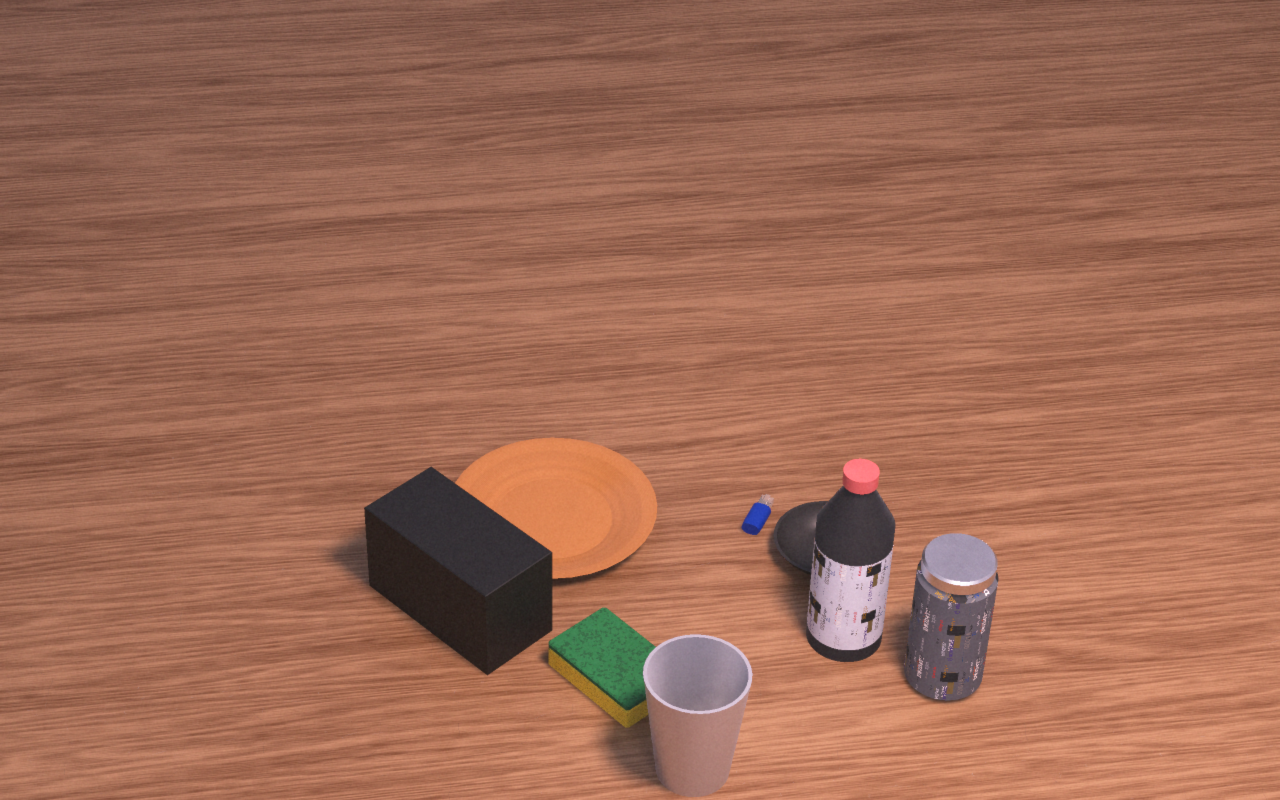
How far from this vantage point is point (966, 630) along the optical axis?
6.585 feet

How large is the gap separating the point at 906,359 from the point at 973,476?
18.3cm

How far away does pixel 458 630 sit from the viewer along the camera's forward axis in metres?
2.08

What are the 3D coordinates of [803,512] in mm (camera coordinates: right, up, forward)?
(151, -104, 2222)

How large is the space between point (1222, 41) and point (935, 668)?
46.74 inches

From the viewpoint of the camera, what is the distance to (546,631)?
2114 millimetres

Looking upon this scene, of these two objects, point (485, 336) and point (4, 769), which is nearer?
point (4, 769)

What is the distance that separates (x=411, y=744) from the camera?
2015 millimetres

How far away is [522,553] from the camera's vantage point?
80.99 inches

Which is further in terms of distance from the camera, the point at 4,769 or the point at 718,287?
the point at 718,287

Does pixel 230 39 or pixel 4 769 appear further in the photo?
pixel 230 39

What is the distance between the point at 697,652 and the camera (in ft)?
6.46

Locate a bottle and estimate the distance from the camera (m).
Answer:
(851, 568), 2.028 m

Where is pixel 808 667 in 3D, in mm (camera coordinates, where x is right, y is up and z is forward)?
(146, -232, 2094)

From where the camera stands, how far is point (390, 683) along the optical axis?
2.07 metres

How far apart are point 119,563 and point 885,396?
756 mm

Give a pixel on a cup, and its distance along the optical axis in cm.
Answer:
(695, 685), 198.8 cm

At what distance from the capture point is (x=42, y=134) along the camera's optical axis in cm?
270.4

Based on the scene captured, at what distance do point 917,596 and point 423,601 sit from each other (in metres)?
0.43
